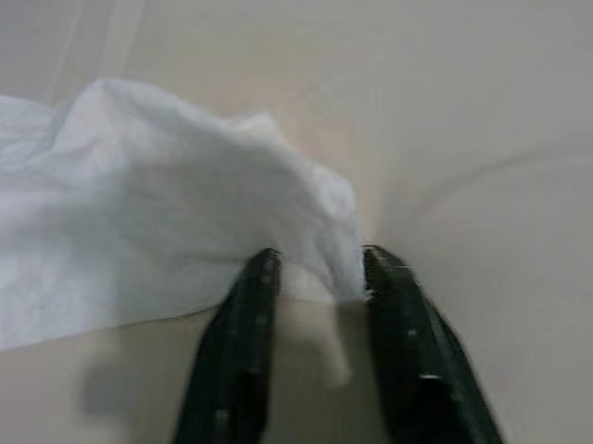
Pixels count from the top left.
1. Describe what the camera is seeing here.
A thin, wrinkled white sheet, like tissue or cloth, comes in from the left over a plain greyish-beige surface. Two dark gripper fingers reach up from the bottom, with their tips at the sheet's lower edge. The image is blurry and there are soft shadows on the surface.
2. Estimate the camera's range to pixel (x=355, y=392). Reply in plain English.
The picture puts pixel (x=355, y=392) at a depth of 3.6 inches.
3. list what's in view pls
A wrinkled white sheet, two dark gripper fingers and a pale greyish-beige surface.
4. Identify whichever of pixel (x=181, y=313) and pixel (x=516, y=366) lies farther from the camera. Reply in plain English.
For pixel (x=181, y=313) versus pixel (x=516, y=366), the deeper object is pixel (x=181, y=313).
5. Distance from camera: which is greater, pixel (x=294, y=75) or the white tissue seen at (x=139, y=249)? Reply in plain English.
Comparing the white tissue seen at (x=139, y=249) and pixel (x=294, y=75), the more distant object is pixel (x=294, y=75).
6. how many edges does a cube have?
A cube has 12 edges.
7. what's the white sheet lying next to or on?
It's on a plain greyish-beige surface, right by the tips of the dark gripper fingers.
